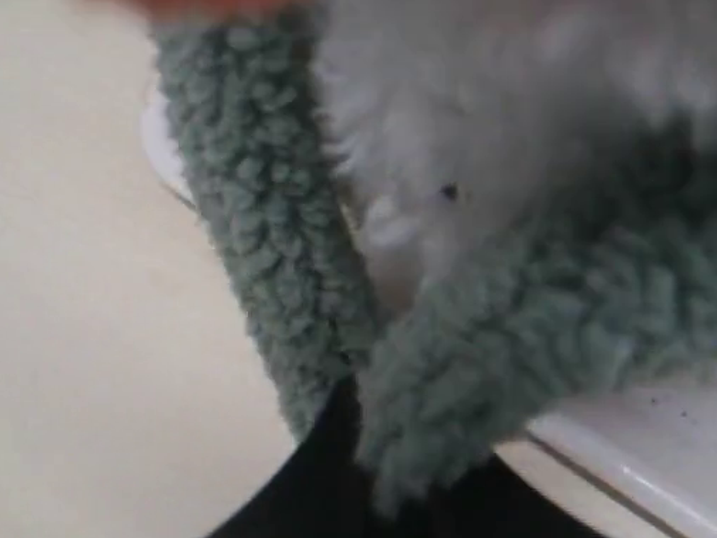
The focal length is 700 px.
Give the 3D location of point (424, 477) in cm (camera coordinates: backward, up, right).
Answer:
(-8.3, -2.5, 0.8)

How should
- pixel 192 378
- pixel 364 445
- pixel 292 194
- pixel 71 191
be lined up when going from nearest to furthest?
pixel 364 445 → pixel 292 194 → pixel 192 378 → pixel 71 191

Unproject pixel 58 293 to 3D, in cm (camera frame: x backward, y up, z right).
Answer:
(-19.6, -0.7, -8.4)

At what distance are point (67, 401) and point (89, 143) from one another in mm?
78

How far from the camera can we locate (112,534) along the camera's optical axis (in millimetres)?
168

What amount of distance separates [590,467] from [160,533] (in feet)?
0.323

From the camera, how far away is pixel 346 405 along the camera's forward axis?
10.4 cm

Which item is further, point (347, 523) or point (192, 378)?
point (192, 378)

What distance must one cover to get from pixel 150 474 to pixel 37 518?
0.031 m

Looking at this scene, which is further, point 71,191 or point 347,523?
point 71,191

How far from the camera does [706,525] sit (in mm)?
138

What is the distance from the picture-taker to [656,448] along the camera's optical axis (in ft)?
0.477

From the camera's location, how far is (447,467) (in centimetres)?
8.4

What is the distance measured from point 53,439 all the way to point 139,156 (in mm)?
82

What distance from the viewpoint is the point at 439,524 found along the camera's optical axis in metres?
0.071

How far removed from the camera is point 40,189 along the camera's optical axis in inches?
8.32

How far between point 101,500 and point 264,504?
0.369 feet

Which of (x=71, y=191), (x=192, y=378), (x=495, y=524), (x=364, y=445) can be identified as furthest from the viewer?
(x=71, y=191)

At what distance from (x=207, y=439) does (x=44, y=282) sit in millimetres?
70

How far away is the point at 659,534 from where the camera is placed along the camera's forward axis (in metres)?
0.140

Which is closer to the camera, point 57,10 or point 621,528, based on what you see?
point 621,528

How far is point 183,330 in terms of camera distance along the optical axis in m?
0.183

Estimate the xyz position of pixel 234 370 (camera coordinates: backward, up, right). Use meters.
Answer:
(-0.175, -0.025, -0.031)
